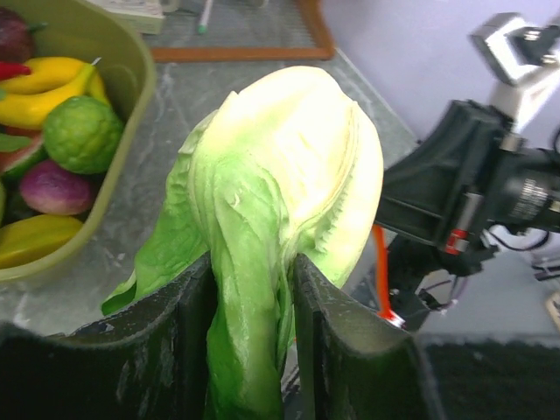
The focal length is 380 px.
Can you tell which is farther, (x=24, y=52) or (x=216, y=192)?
(x=24, y=52)

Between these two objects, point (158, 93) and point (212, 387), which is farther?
point (158, 93)

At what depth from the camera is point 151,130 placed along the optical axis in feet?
1.732

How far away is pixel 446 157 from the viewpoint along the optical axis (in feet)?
0.860

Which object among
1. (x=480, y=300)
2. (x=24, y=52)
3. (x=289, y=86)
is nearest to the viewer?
(x=289, y=86)

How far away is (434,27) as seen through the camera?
2.287 feet

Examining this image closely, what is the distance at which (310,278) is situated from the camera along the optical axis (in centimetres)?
11.0

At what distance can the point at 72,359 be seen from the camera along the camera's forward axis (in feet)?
0.133

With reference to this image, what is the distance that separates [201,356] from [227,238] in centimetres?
3.9

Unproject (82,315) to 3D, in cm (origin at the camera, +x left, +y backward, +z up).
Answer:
(21.9, -41.0, -11.7)

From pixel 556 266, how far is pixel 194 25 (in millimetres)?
836

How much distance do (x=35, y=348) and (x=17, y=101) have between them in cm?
42.2

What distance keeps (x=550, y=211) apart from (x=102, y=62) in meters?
0.436

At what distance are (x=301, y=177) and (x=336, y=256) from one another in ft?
0.116

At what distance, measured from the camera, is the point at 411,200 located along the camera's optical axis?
0.289m

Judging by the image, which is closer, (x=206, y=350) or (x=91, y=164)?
(x=206, y=350)

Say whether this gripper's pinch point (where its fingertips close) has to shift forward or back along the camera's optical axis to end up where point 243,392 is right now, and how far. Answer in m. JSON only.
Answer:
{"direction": "back", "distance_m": 0.038}

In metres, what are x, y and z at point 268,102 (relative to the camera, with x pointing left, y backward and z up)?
(0.005, -0.150, 0.042)

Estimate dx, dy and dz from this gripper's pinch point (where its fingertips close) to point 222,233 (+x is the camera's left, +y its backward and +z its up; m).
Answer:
(0.010, 0.023, 0.011)

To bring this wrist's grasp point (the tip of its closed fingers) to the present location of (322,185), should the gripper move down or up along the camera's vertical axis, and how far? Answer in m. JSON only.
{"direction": "up", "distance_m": 0.028}

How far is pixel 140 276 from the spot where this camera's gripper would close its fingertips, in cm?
4.7

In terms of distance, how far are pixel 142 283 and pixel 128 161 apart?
15.38 inches

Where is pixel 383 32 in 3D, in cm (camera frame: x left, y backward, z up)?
(-20.7, -76.0, 35.5)

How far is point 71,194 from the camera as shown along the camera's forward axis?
36.8cm

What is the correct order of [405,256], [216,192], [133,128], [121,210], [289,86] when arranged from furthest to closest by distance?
[405,256] > [121,210] > [133,128] > [289,86] > [216,192]

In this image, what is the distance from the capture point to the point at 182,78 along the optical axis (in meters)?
0.584

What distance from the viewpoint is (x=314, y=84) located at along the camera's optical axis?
15.5cm
